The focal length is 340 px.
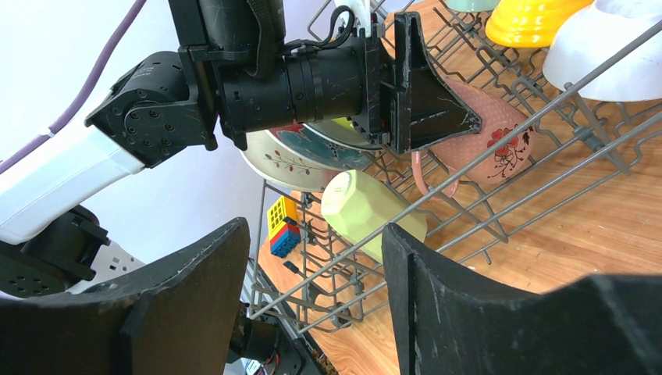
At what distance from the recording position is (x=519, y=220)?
0.363 meters

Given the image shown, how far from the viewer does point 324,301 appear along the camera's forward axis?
0.549 m

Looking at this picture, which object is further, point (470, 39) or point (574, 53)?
point (470, 39)

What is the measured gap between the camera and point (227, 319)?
11.9 centimetres

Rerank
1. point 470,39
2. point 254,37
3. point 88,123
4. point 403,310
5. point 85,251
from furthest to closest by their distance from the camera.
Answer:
point 470,39, point 85,251, point 88,123, point 254,37, point 403,310

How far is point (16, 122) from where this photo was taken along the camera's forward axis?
0.610m

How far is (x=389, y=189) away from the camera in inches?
15.28

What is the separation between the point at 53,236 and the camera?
349 millimetres

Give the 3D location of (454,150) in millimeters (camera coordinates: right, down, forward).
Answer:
(117, -32, 308)

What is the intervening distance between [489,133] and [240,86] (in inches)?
8.63

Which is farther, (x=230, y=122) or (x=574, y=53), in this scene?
(x=574, y=53)

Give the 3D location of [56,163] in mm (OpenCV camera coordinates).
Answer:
(-219, -18, 268)

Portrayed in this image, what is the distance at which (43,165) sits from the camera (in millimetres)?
269

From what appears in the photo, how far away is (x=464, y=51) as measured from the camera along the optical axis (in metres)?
0.561

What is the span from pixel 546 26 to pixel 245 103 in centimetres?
31.2

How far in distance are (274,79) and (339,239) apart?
330 mm

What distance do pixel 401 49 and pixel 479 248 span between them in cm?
25.9
